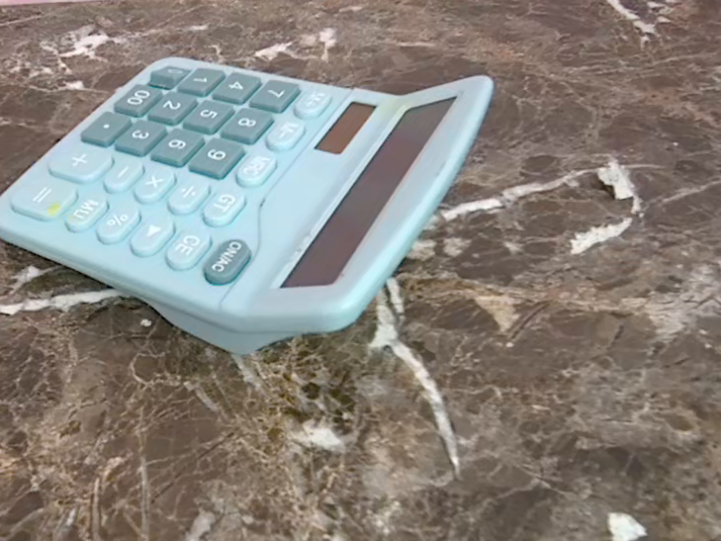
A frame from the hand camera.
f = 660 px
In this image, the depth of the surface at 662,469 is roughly 211 mm.
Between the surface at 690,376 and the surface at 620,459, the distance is 42 mm.
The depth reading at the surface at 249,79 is 274 mm.
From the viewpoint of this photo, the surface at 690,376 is 237 mm away.
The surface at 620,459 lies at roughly 210 mm from the camera.
